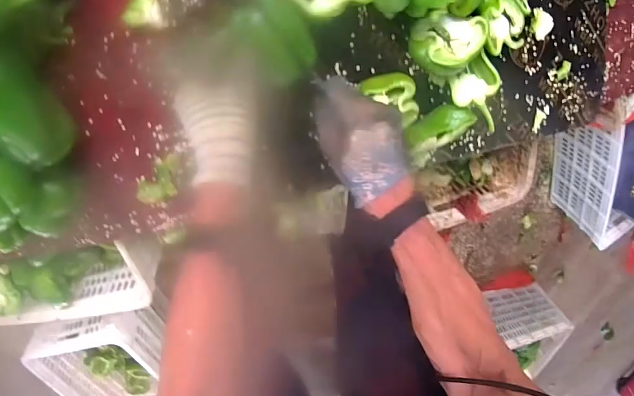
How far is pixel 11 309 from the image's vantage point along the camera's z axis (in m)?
0.61

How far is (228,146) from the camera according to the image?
0.32 m

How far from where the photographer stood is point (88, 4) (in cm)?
34.1

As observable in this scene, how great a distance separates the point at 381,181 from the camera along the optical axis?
0.36 m

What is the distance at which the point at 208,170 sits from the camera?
31.7 centimetres

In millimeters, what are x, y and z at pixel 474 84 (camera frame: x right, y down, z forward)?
(194, -128, 439)

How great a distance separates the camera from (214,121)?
30.9 cm

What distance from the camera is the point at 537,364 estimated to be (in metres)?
1.42

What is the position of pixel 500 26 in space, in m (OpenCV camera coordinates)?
(0.236, -0.198, 0.420)

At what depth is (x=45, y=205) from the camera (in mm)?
386

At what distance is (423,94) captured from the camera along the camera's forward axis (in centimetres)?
48.7

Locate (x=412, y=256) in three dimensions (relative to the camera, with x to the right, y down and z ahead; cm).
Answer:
(8.8, 5.4, 35.2)
